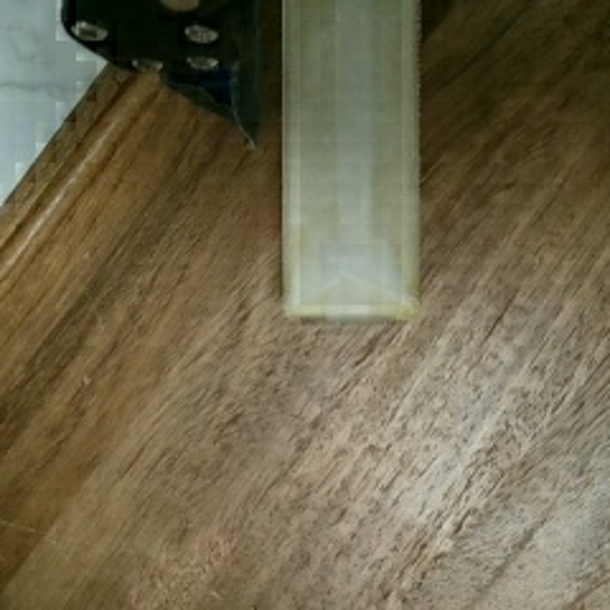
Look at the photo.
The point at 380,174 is 3 cm above the table.
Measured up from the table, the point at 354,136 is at 3 cm.
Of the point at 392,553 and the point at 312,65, the point at 312,65 is higher.
